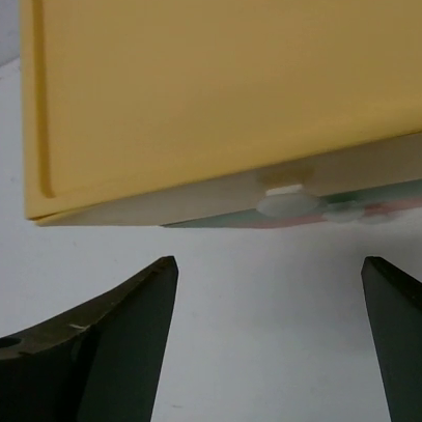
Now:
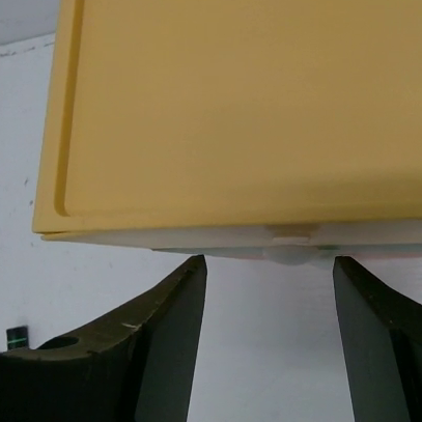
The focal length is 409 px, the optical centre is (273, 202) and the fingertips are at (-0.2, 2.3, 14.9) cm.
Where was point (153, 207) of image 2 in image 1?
[133, 174]
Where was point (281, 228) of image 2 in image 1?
[271, 173]
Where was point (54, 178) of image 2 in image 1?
[36, 163]
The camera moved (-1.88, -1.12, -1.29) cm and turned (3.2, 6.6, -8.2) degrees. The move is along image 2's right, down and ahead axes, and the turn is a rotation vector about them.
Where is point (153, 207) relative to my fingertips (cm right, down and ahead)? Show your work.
Same point in image 1: (133, 174)
Lens distortion: small
Without the rotation = (133, 174) rotated by (-3.2, -6.6, 8.2) degrees = (83, 172)
Parallax in x = 83 - 153 = -70 px
Pixels from centre = 83 - 273 = -190 px
Depth = (focal length × move right - pixels from centre × move ahead) / parallax = (409 × (-1.88) - (-190) × (-1.29)) / (-70) = (-768.92 - 245.1) / (-70) = -1014.02 / (-70) = 14.5 cm
Right of the camera = (x - centre x) × depth / focal length = (153 - 273) × 14.5 / 409 = -4.3 cm
Down from the camera = (y - centre y) × depth / focal length = (207 - 202) × 14.5 / 409 = 0.2 cm
Offset = (right, down, depth) - fingertips = (-4.3, 0.2, 14.5) - (-0.2, 2.3, 14.9) = (-4.1, -2.1, -0.4) cm
Is that point where the fingertips would close? maybe
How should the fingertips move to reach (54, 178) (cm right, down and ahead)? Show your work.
Same point in image 1: (36, 163)
Lens distortion: small
Without the rotation = (36, 163) rotated by (-3.2, -6.6, 8.2) degrees = (-23, 145)
Parallax in x = -23 - 54 = -77 px
Pixels from centre = -23 - 273 = -296 px
Depth = (focal length × move right - pixels from centre × move ahead) / parallax = (409 × (-1.88) - (-296) × (-1.29)) / (-77) = (-768.92 - 381.84) / (-77) = -1150.76 / (-77) = 14.9 cm
Right of the camera = (x - centre x) × depth / focal length = (54 - 273) × 14.9 / 409 = -8.0 cm
Down from the camera = (y - centre y) × depth / focal length = (178 - 202) × 14.9 / 409 = -0.9 cm
Offset = (right, down, depth) - fingertips = (-8.0, -0.9, 14.9) - (-0.2, 2.3, 14.9) = (-7.8, -3.2, 0.0) cm
Is that point where the fingertips would close? no
